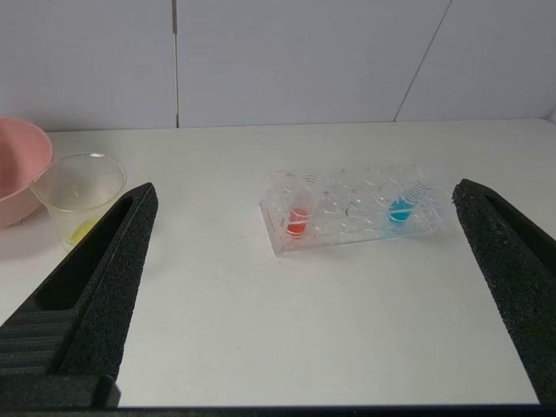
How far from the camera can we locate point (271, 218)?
1.601 feet

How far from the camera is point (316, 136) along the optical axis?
646 millimetres

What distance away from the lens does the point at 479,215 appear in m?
0.105

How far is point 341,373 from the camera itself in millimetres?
392

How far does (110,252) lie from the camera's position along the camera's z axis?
0.085 m

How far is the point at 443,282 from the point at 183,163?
398mm

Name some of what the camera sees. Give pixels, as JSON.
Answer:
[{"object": "clear rack", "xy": [351, 234]}, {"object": "beaker", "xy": [79, 187]}, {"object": "pink bowl", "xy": [10, 190]}]

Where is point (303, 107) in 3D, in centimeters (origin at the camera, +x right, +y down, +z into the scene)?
(4.3, -17.0, 62.7)

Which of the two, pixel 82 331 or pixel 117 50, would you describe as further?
pixel 117 50

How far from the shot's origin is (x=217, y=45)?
505mm

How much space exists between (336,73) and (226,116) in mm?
187

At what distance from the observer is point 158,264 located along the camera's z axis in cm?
44.0

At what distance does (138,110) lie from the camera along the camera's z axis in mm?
554

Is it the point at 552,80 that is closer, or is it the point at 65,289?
the point at 65,289

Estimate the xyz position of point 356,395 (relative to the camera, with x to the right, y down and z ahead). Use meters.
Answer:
(0.080, 0.190, 0.380)

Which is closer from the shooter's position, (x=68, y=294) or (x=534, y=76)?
(x=68, y=294)

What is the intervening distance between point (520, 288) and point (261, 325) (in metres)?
0.352

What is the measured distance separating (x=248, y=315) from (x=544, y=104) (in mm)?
773
